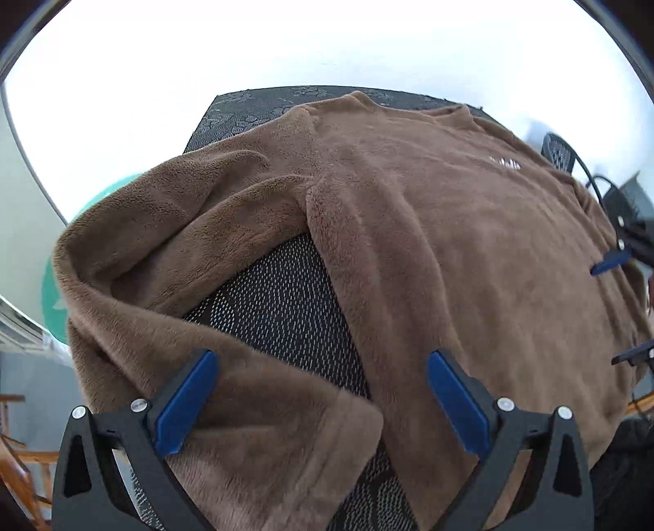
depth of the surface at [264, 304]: 148mm
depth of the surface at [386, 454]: 104mm
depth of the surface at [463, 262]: 175mm
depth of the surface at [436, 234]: 190mm
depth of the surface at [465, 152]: 282mm
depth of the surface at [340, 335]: 140mm
